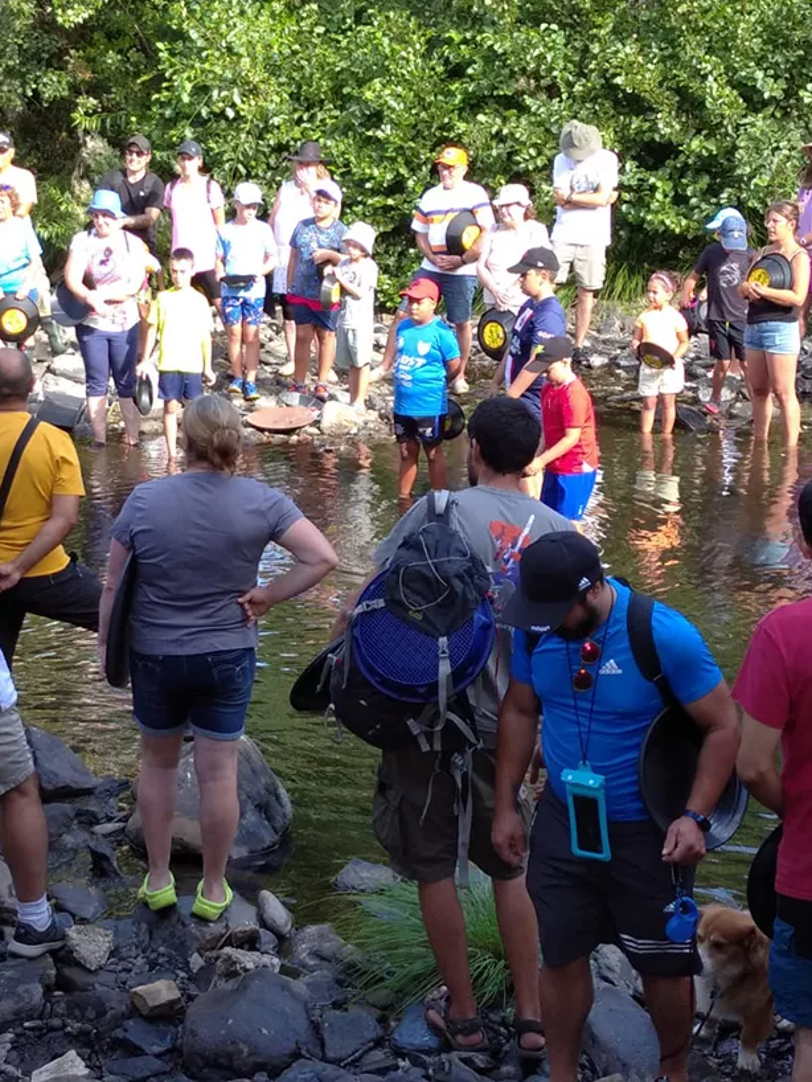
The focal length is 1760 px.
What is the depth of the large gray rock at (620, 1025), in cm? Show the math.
Edge pixels: (598, 980), (598, 1076)
True size ~ 28.2 cm
Size in pixels = 1076 - 980 = 96 px
Depth = focal length * true size / size in pixels = 1760 * 28.2 / 96 = 517.0 cm
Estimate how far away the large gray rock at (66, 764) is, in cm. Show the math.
Edge pixels: (28, 725), (47, 801)
True size ~ 31.4 cm
Size in pixels = sqrt((47 - 28)**2 + (801 - 725)**2) = 78 px
Depth = focal length * true size / size in pixels = 1760 * 31.4 / 78 = 708.5 cm
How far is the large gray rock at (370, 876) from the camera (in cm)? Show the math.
Edge pixels: (332, 880), (399, 876)
True size ~ 23.9 cm
Size in pixels = sqrt((399 - 332)**2 + (880 - 876)**2) = 67 px
Depth = focal length * true size / size in pixels = 1760 * 23.9 / 67 = 627.8 cm
